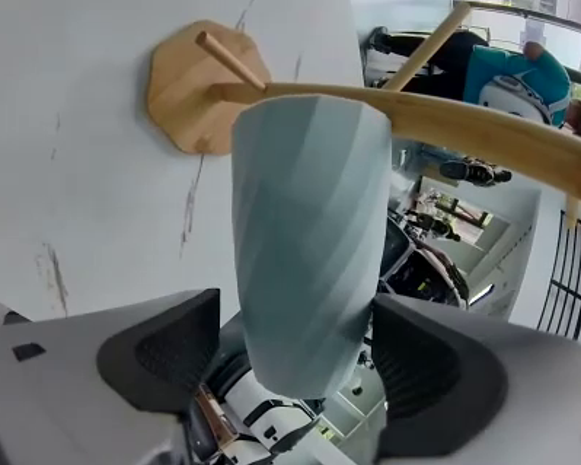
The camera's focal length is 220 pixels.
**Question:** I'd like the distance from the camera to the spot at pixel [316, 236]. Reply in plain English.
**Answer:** The distance between the lens and the spot at pixel [316, 236] is 6.9cm.

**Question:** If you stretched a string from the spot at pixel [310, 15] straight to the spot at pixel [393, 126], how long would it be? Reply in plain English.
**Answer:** The estimated distance from the spot at pixel [393, 126] to the spot at pixel [310, 15] is 31.6cm.

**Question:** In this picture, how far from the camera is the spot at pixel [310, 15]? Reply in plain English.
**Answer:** The distance between the lens and the spot at pixel [310, 15] is 23.7cm.

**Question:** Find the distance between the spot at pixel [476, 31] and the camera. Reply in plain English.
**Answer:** Looking through the camera, the spot at pixel [476, 31] is about 173.7cm away.

